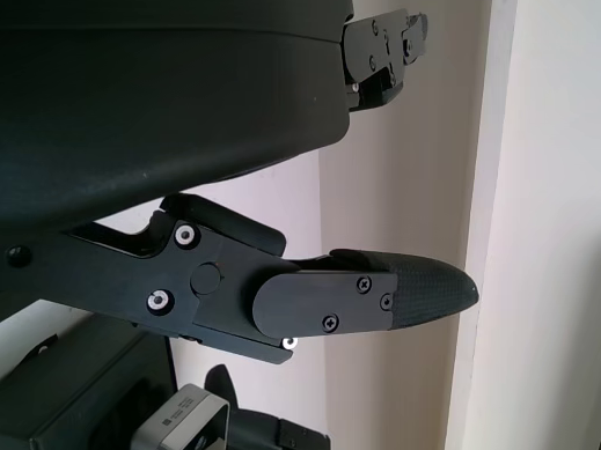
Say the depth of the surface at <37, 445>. Along the camera's viewing axis, the surface at <37, 445> is 0.145 m out.
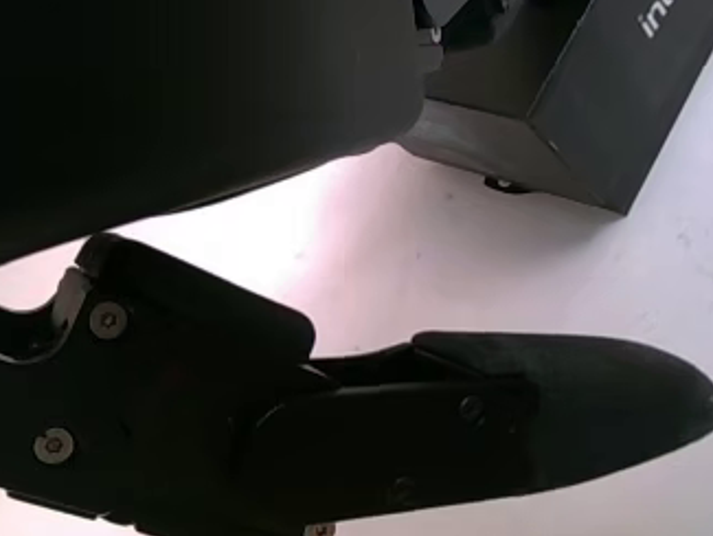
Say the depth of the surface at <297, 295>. Along the camera's viewing axis, the surface at <297, 295> is 0.289 m out.
